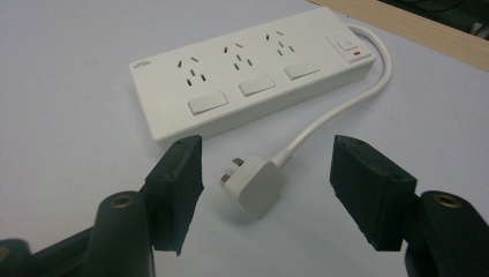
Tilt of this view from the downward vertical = 29 deg
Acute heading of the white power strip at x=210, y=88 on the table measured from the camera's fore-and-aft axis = 60 deg
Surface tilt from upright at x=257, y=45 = 89 deg
